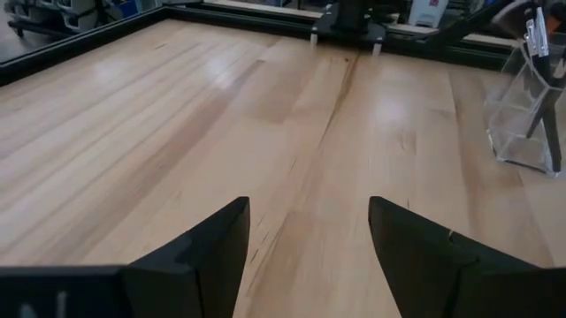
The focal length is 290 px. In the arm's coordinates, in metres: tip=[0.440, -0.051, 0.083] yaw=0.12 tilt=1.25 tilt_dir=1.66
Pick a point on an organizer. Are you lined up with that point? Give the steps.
Organizer: pixel (522, 92)
Spot straight below the gripper: (291, 313)
Error right in the image ~ 0.214 m
Error up in the image ~ 0.174 m
Image right, in the arm's axes = (cos(yaw), sin(yaw)) = (cos(0.12), sin(0.12)) = (0.993, 0.120)
Image up, in the arm's axes = (-sin(yaw), cos(yaw)) = (-0.120, 0.993)
Move = error right * image right + error up * image up = 0.214 * (0.993, 0.120) + 0.174 * (-0.120, 0.993) = (0.192, 0.198) m
Target = tip + move = (0.440, -0.051) + (0.192, 0.198) = (0.632, 0.147) m
Distance to move = sqrt(0.192**2 + 0.198**2) = 0.276 m
Lined up (within 0.02 m)? 0.276 >= 0.02, so no
